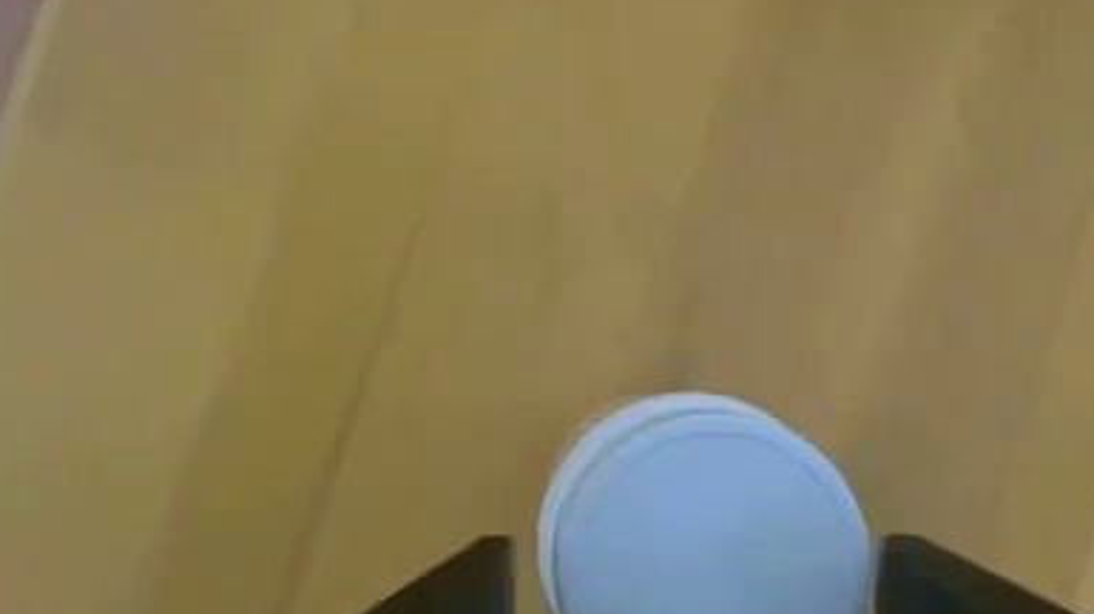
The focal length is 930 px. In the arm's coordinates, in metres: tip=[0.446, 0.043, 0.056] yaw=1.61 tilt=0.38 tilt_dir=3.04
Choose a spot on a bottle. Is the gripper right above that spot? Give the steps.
Bottle: pixel (708, 558)
Going straight down, the gripper lands at: (703, 571)
Offset right in the image: about -0.001 m
Offset up in the image: about 0.003 m
Image right, in the arm's axes = (cos(yaw), sin(yaw)) = (cos(1.61), sin(1.61)) = (-0.039, 0.999)
Image up, in the arm's axes = (-sin(yaw), cos(yaw)) = (-0.999, -0.039)
Move = offset right * image right + offset up * image up = -0.001 * (-0.039, 0.999) + 0.003 * (-0.999, -0.039) = (-0.003, -0.001) m
New position = tip + move = (0.446, 0.043) + (-0.003, -0.001) = (0.443, 0.042) m
Length of the move = sqrt((-0.003)^2 + (-0.001)^2) = 0.003 m
Lined up (within 0.02 m)? 0.003 < 0.02, so yes
